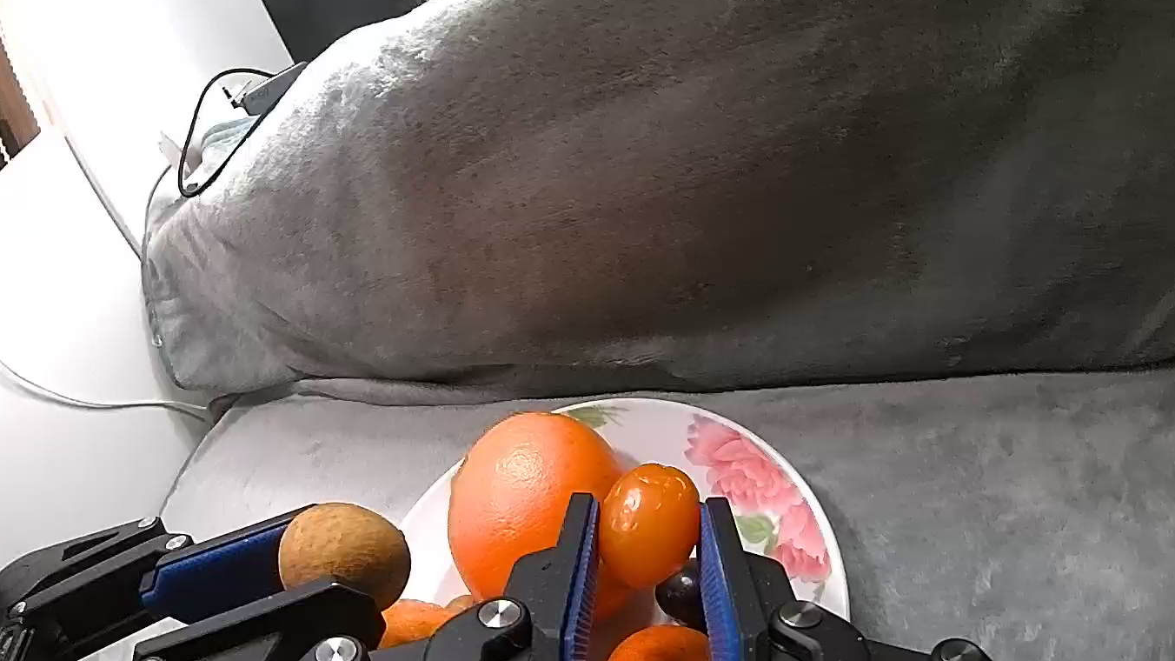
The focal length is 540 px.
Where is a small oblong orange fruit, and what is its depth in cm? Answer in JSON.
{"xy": [648, 537], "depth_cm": 11.0}
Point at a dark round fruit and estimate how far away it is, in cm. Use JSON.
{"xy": [680, 595], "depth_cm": 15.0}
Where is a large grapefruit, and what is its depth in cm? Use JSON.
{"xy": [527, 515], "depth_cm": 14.7}
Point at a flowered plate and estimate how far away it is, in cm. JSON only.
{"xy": [757, 489], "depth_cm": 16.9}
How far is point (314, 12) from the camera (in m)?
0.627
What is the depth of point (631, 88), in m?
0.149
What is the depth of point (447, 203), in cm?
19.2
